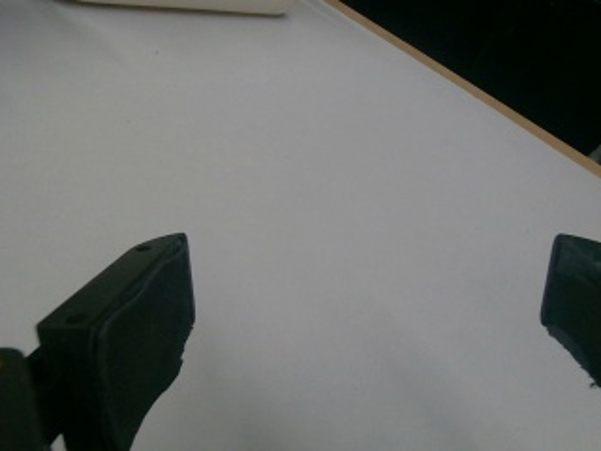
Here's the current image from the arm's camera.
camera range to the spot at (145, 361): 74 millimetres
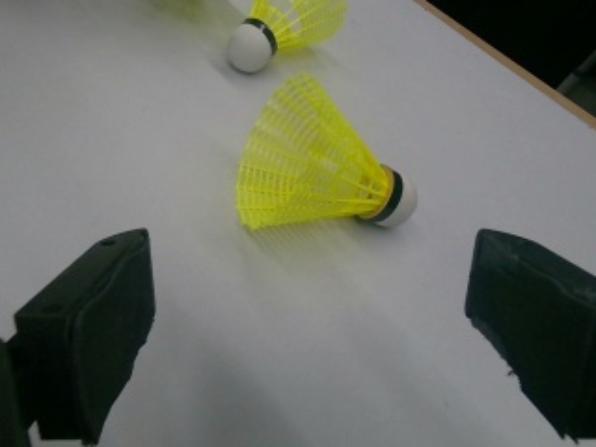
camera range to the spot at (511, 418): 162 millimetres
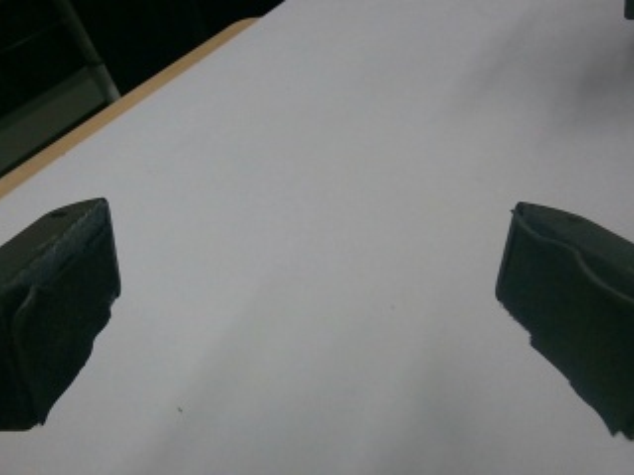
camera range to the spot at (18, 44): 1404 millimetres
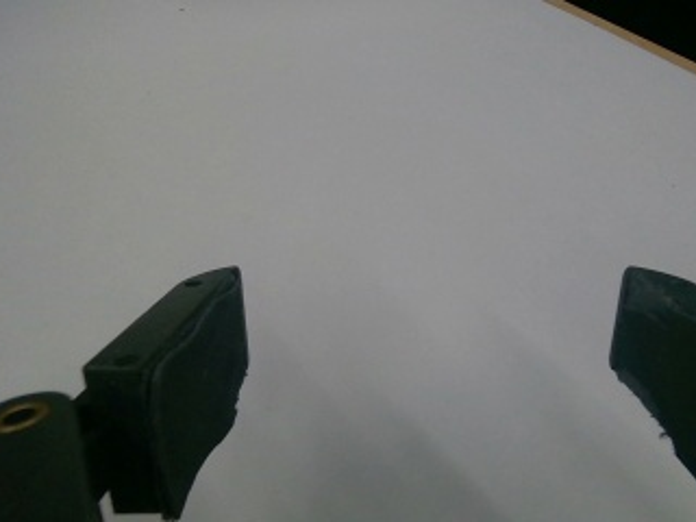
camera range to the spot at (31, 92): 217 millimetres
